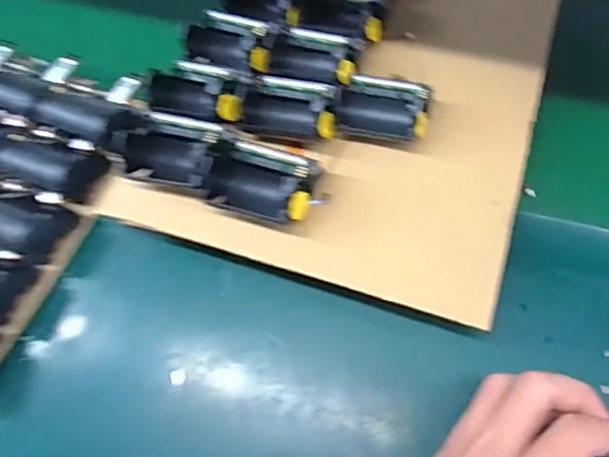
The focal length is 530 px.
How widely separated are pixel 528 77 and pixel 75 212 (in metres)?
0.394

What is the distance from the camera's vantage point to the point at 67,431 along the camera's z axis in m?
0.447

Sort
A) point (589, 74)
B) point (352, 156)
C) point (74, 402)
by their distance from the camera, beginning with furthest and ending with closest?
point (589, 74) > point (74, 402) > point (352, 156)

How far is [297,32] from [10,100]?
25.1cm

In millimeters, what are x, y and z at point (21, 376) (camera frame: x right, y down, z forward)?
(-195, 100, 461)

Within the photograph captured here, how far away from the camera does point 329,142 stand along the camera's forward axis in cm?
42.2

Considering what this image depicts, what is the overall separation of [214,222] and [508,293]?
8.93 inches

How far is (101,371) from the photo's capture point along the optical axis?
1.490 feet

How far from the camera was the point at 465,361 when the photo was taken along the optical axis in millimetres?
399

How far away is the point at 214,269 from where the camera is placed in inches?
17.67

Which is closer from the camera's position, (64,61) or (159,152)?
(159,152)

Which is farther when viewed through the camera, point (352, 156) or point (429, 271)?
point (352, 156)

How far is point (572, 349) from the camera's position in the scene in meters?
0.378

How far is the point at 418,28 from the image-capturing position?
458mm

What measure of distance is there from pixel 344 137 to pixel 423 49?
0.116 m

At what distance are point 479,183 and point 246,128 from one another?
0.600ft

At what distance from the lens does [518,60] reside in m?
0.426

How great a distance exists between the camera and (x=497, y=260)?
0.358 meters

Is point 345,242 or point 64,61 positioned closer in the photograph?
point 345,242

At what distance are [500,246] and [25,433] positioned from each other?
0.357m

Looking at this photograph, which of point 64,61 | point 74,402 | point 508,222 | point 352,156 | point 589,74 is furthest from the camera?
point 589,74

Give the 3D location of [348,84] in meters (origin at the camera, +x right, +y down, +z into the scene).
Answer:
(0.037, -0.117, 0.417)

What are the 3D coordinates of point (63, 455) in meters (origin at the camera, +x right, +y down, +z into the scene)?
(-0.156, 0.149, 0.442)
